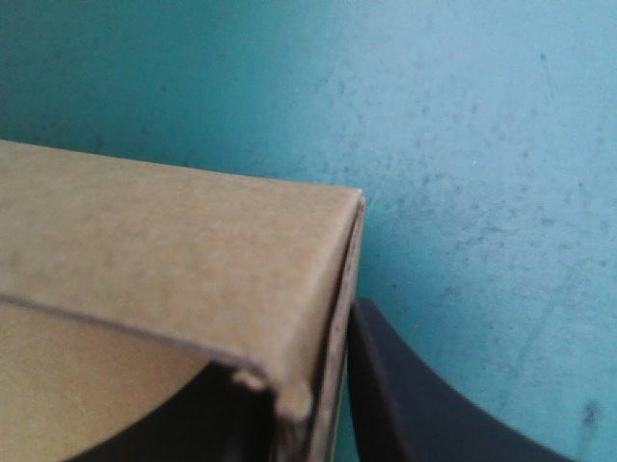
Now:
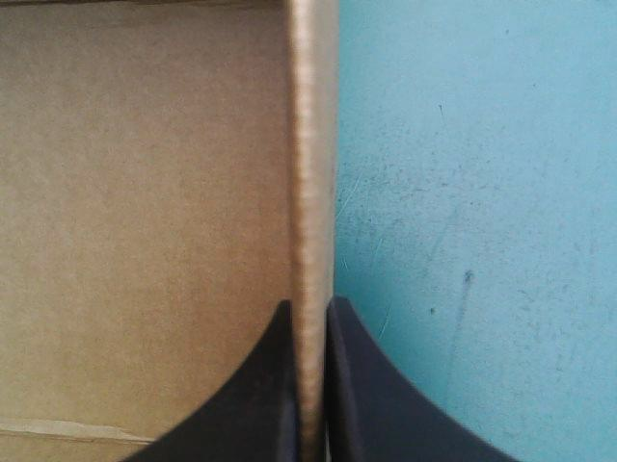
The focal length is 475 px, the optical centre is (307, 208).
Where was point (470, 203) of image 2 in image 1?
[601, 263]
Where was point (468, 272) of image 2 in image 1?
[591, 406]
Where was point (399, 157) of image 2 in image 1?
[456, 160]
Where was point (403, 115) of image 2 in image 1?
[465, 72]
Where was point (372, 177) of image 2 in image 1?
[401, 200]
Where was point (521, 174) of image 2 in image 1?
out of view
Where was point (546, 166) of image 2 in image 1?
out of view
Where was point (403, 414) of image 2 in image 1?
on the gripper
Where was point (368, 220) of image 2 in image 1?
[392, 288]
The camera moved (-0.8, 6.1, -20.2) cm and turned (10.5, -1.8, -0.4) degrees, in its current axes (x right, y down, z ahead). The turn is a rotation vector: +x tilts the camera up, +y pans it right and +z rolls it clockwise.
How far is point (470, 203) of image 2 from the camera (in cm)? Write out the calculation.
Same point in image 1: (601, 263)
Lens distortion: small
Without the rotation = (601, 263) rotated by (-10.5, 1.8, 0.4) degrees = (634, 359)
Parallax in x = 634 - 470 = 164 px
Pixels from centre = 634 - 307 = 327 px
Depth = (focal length · move right - pixels from centre · move ahead) / parallax = (475 · (-0.8) - 327 · (-20.2)) / 164 = (-380 - (-6605.4)) / 164 = 6225.4 / 164 = 38.0 cm
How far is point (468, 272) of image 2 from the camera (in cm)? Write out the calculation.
Same point in image 1: (591, 406)
Lens distortion: small
Without the rotation = (591, 406) rotated by (-10.5, 1.8, 0.4) degrees = (641, 526)
Parallax in y = 526 - 272 = 254 px
Pixels from centre = 526 - 208 = 318 px
Depth = (focal length · move down - pixels from centre · move ahead) / parallax = (475 · 6.1 - 318 · (-20.2)) / 254 = (2897.5 - (-6423.6)) / 254 = 9321.1 / 254 = 36.7 cm
